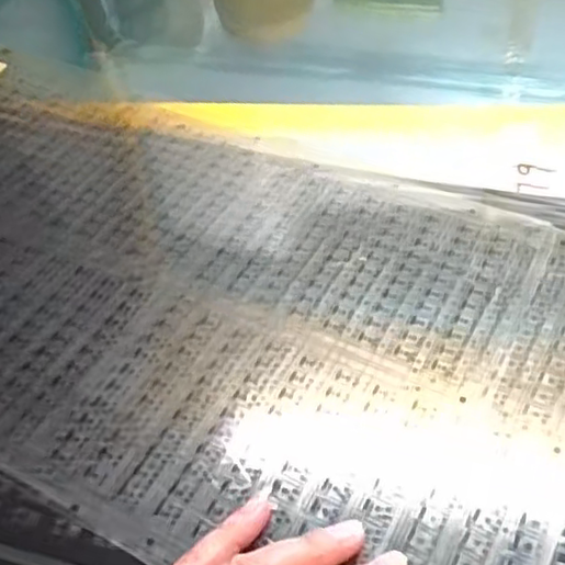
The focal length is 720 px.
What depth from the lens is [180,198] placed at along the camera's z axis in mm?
432

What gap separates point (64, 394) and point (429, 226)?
204 millimetres

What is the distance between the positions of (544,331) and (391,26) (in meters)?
0.47

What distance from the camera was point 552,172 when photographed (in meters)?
0.41

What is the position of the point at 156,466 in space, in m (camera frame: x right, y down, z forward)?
(-0.053, 0.078, 0.321)

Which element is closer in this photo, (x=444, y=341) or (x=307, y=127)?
(x=444, y=341)

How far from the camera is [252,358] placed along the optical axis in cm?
35.0

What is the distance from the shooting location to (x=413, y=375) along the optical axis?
33.2cm

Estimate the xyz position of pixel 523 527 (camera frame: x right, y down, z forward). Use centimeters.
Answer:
(9.4, 9.5, 28.3)

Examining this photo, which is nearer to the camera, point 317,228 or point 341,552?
point 341,552

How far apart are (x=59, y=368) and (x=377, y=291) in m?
0.16

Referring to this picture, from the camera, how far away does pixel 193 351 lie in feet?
1.18

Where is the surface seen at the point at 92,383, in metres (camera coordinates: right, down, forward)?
(-0.089, 0.047, 0.353)

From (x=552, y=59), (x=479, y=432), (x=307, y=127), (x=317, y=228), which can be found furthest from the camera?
(x=552, y=59)

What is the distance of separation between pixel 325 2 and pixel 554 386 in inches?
20.11

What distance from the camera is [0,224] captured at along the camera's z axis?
0.44 metres

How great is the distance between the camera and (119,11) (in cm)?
84.1

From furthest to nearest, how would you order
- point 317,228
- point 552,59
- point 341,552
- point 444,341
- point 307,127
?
point 552,59, point 307,127, point 317,228, point 444,341, point 341,552

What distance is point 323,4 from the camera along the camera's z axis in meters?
0.71

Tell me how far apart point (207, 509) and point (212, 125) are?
26.5cm

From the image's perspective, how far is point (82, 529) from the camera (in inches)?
12.18

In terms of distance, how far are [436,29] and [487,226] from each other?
0.39 metres

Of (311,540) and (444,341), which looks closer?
(311,540)
